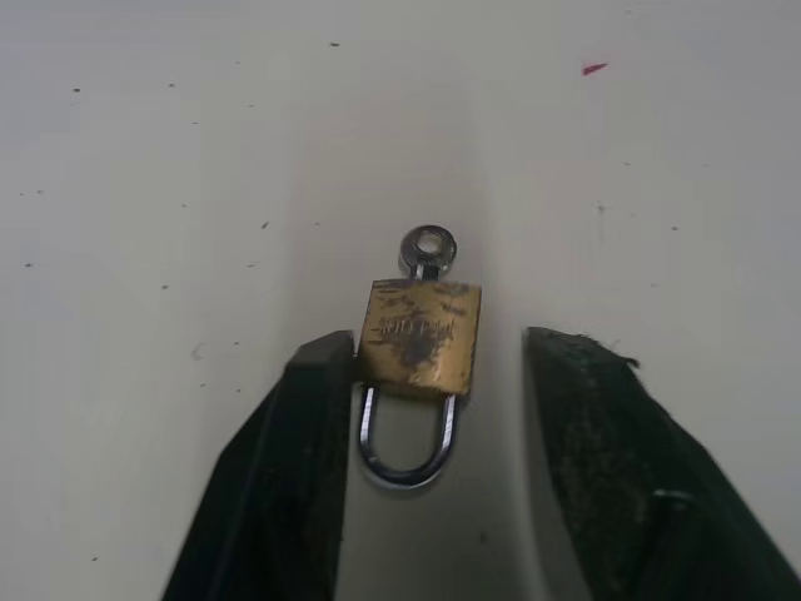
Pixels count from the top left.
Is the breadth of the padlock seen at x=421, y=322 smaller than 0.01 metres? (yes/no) no
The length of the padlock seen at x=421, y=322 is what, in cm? 5.7
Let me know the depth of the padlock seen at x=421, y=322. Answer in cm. 9.6
